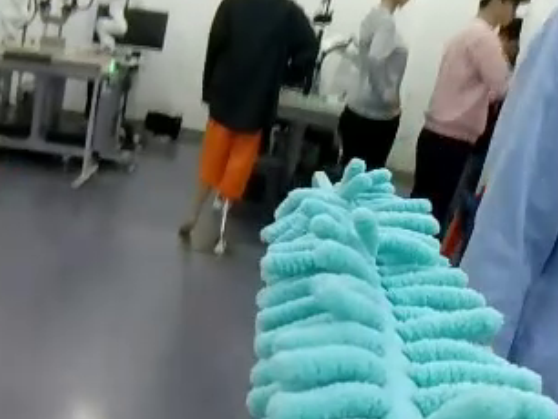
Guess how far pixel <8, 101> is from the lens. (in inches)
Roughly 199.7 inches from the viewpoint.

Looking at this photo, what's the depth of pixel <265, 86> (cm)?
Somewhere near 343.2 centimetres.

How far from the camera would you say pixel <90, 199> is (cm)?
It's 421.3 centimetres away.

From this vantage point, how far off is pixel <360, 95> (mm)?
Estimated at 3284 millimetres.

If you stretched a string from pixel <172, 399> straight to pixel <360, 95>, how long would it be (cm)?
About 179.5 centimetres, straight-line.

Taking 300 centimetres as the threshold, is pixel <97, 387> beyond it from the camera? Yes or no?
no

